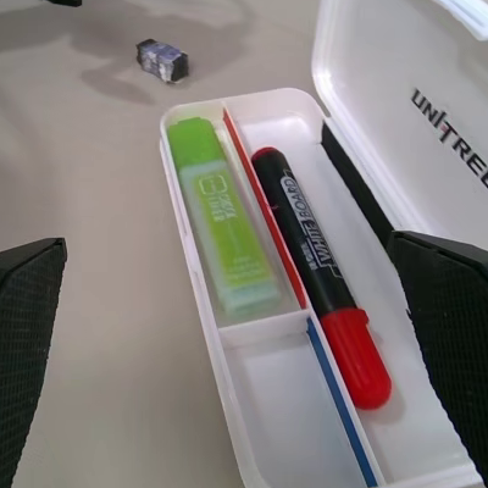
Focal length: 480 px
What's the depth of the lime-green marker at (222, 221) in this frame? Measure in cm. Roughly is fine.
about 21 cm
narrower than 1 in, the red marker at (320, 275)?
yep
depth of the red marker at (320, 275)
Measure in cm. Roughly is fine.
about 19 cm
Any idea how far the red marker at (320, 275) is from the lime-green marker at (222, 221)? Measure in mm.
about 48 mm
